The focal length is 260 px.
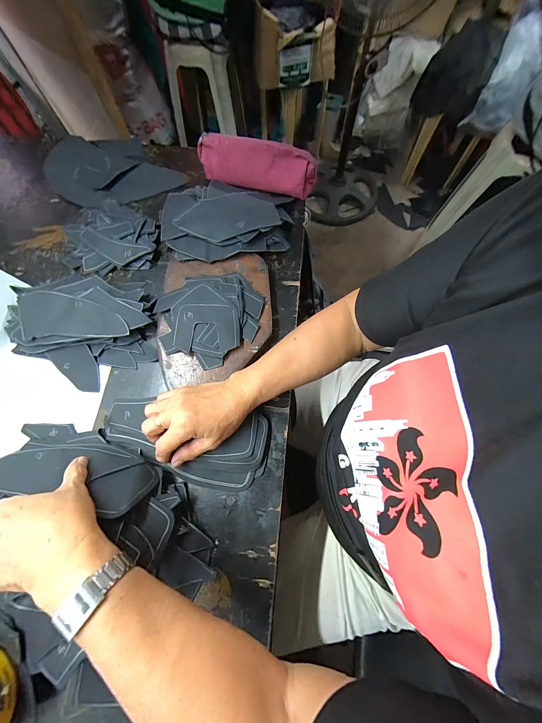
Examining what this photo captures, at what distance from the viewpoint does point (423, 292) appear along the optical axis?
0.25 m

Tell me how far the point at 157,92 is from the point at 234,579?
7.311 ft

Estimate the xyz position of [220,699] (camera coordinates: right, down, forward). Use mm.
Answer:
(-34, 225, 174)

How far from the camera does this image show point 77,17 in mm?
903

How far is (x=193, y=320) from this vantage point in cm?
38.5

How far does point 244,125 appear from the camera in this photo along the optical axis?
161.4cm

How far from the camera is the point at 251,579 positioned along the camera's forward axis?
1.015 ft

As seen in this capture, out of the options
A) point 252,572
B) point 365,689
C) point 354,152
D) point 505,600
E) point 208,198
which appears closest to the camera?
point 505,600

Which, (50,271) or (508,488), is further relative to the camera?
(50,271)

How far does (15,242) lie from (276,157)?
20.01 inches

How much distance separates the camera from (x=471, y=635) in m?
0.15

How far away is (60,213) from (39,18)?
1.04 metres

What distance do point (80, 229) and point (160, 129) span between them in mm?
1550

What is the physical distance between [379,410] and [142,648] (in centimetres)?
26.0

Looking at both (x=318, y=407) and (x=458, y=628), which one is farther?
(x=318, y=407)

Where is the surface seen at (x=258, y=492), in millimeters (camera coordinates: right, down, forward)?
(-16, 172, 342)

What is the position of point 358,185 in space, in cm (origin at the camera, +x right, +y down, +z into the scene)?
(47.3, -94.8, 140.9)

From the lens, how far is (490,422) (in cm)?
17.2

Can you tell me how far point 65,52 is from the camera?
99.0 cm

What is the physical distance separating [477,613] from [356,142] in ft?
6.07

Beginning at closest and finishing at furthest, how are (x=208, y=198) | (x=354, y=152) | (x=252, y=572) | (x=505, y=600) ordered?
(x=505, y=600) → (x=252, y=572) → (x=208, y=198) → (x=354, y=152)

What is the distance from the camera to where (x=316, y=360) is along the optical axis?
35.8 centimetres
